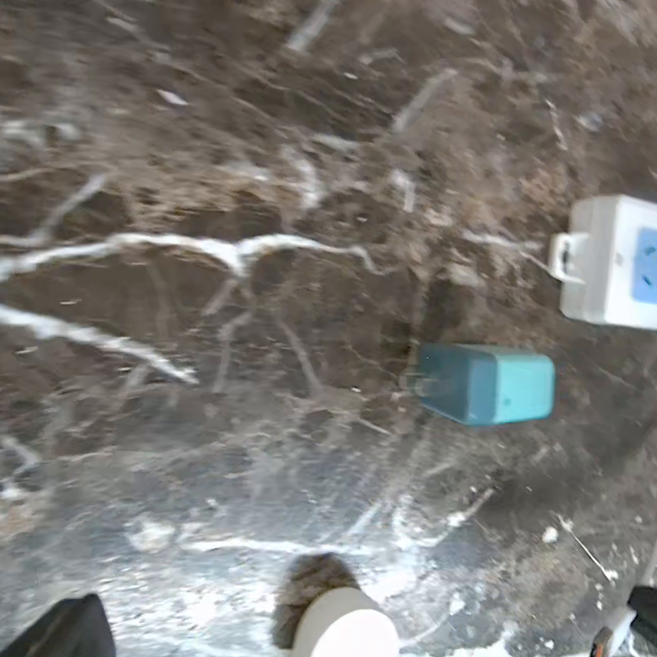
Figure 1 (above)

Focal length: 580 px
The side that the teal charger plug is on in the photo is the right.
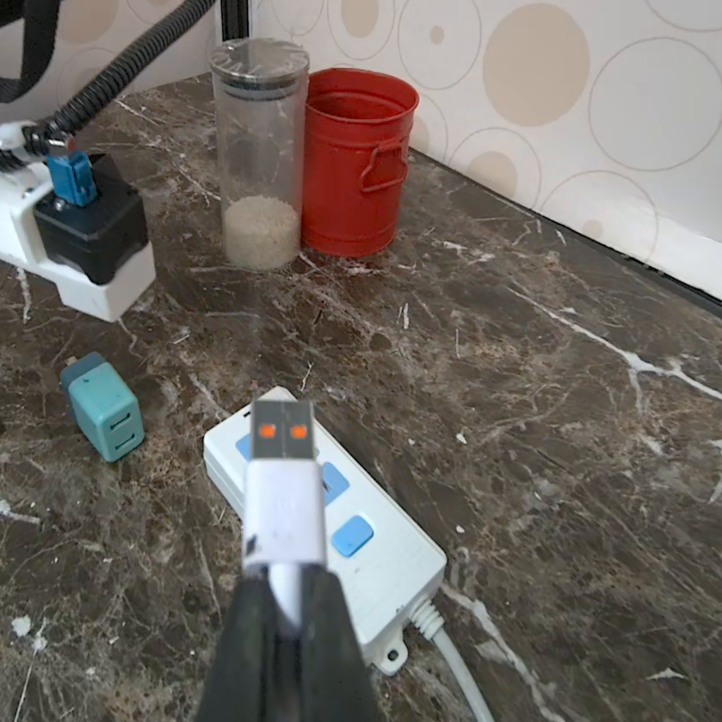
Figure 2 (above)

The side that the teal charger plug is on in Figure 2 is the left.
